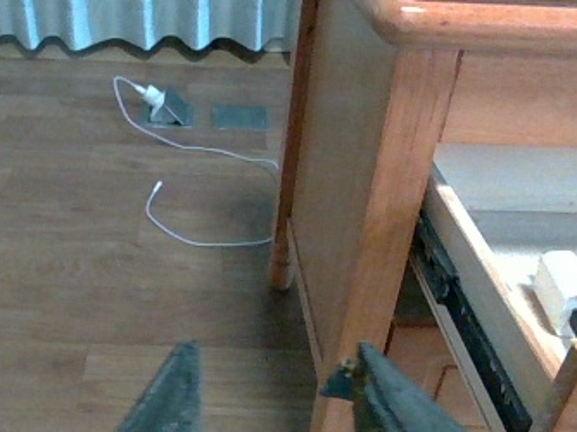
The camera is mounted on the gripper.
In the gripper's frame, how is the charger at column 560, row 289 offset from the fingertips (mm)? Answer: The gripper should go 224 mm to the right, 182 mm down and 285 mm forward.
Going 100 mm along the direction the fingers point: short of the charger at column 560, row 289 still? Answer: Yep.
